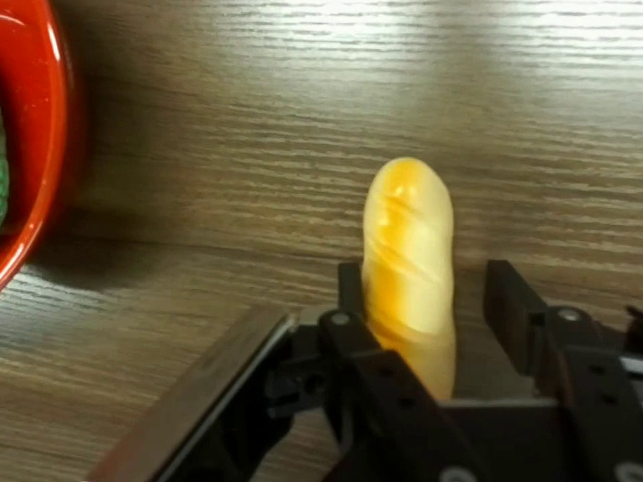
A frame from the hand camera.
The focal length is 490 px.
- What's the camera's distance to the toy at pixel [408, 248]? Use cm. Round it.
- 15 centimetres
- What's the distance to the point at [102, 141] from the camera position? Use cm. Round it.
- 21 centimetres
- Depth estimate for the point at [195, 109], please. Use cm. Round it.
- 20 centimetres
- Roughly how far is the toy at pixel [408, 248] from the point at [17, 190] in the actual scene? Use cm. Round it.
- 17 centimetres
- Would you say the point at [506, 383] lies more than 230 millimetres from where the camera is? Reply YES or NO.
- NO
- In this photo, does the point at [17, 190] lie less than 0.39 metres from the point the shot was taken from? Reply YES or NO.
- YES
